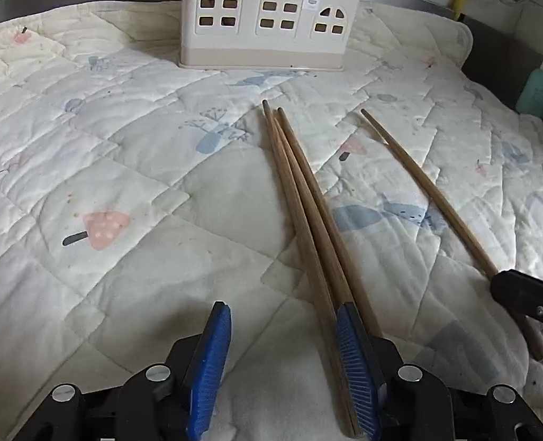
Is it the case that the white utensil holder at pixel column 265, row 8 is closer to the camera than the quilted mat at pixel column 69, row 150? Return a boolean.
False

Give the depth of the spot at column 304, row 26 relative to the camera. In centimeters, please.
30.3 centimeters

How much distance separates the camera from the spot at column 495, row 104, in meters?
0.394 meters

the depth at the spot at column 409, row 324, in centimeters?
13.9 centimeters

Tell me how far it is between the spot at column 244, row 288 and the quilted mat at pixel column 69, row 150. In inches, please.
6.4 inches

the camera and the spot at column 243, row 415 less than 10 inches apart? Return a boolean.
True

